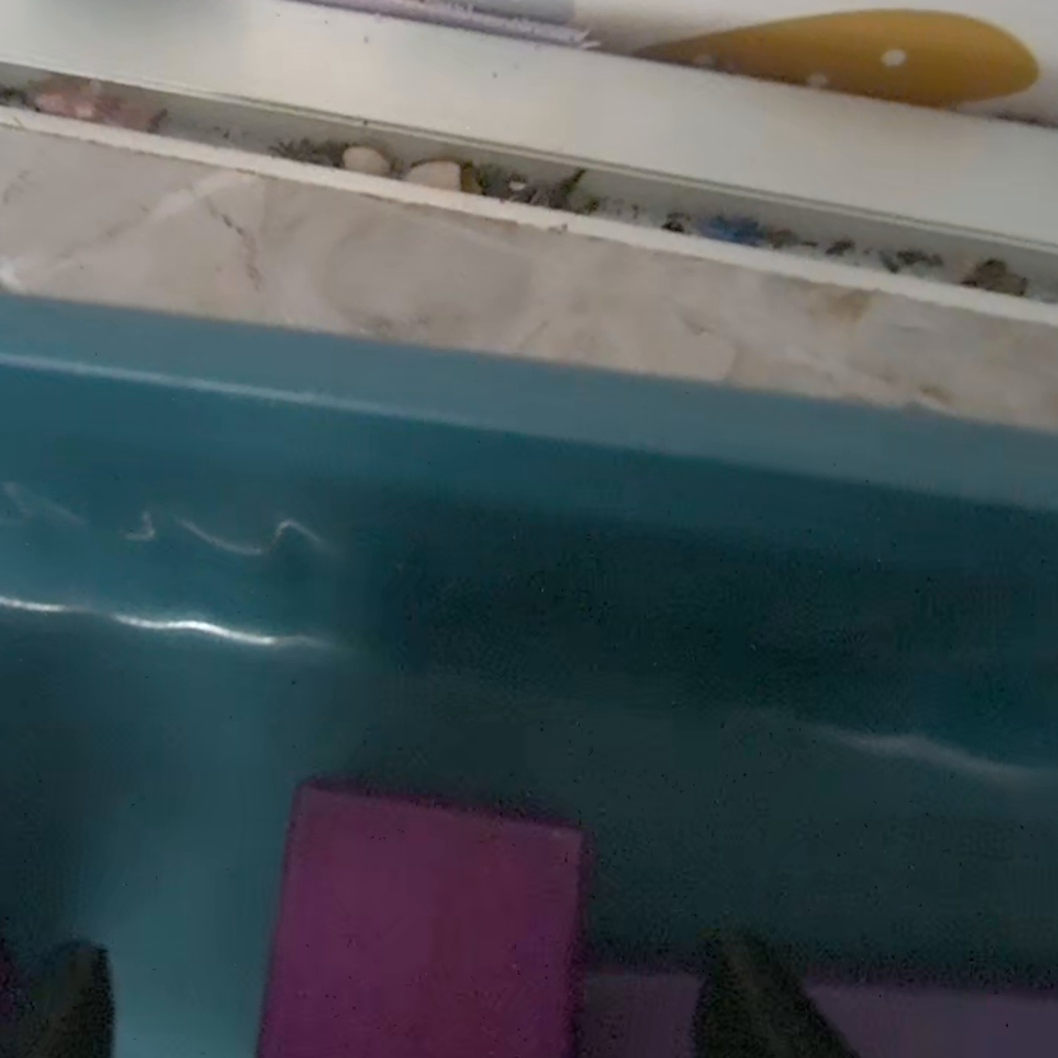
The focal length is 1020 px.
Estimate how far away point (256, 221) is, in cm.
15.5
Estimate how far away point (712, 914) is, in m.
0.123
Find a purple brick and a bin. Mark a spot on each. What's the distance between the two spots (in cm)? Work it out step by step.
Purple brick: at (415, 980), depth ≈ 9.9 cm
Bin: at (550, 454), depth ≈ 7.9 cm
Difference in the image plane ≈ 4.9 cm
Depth difference = 9.9 − 7.9 = 2.0 cm
Distance = √(difference in the image plane² + depth difference²) = √(4.9² + 2.0²) = 5.3 cm
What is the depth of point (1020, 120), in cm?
17.7
